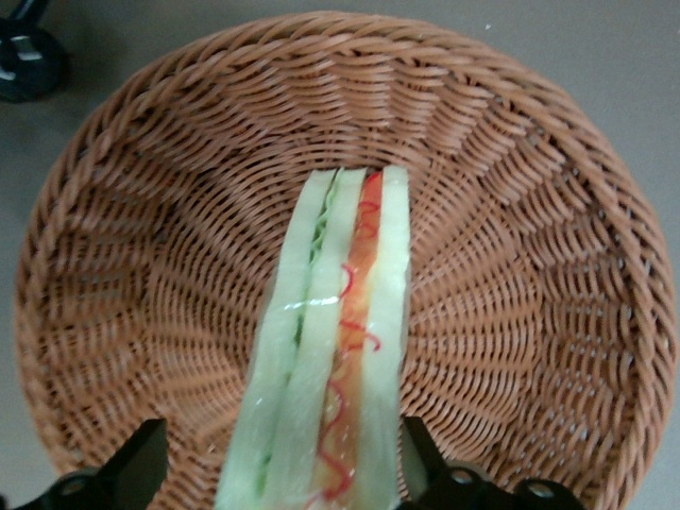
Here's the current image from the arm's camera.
<question>Give me the range from the camera to pixel <187, 209>. Use cm. Leave out the unit.</question>
<answer>21.4</answer>
<question>Guess how far pixel <376, 276> is from the lens. Use cm. Leave out the unit.</question>
<answer>15.5</answer>
<question>What is the depth value of pixel <202, 454> (cm)? Leave out the unit.</question>
<answer>23.5</answer>
<question>What depth would a depth sensor at the camera report for pixel <184, 15> (cm)? Leave out the unit.</question>
<answer>21.2</answer>
<question>Is pixel <487, 268> more distant from the camera than 34 cm? Answer yes or no.</question>
<answer>No</answer>
<question>what is distance of pixel <456, 150> to the camera
Use cm. Leave out the unit.</question>
<answer>19.7</answer>
